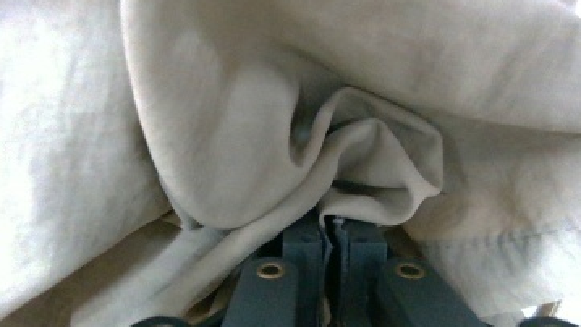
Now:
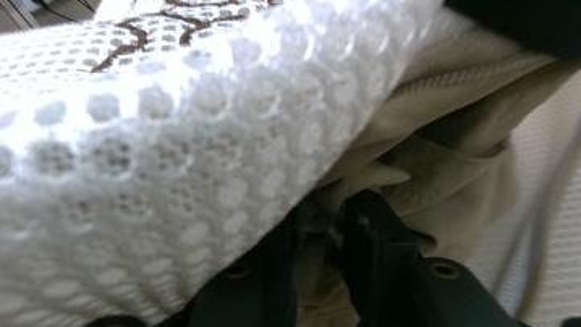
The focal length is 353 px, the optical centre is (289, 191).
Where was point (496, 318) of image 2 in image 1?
on the gripper
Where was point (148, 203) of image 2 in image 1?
moved
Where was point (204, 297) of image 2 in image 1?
on the gripper
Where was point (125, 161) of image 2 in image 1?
moved
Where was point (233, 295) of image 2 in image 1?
on the gripper
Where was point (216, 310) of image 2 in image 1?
on the gripper
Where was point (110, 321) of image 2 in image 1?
on the gripper
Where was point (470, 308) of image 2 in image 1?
on the gripper
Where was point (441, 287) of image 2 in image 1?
on the gripper
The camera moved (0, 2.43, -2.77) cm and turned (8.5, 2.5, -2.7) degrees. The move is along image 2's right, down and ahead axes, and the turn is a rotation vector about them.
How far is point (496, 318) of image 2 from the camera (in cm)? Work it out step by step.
In image 1: it moves with the camera, so can't triangulate
Estimated depth ≈ 5.6 cm
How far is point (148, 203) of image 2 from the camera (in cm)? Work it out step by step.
In image 1: it moved, so can't triangulate
Estimated depth ≈ 6.5 cm
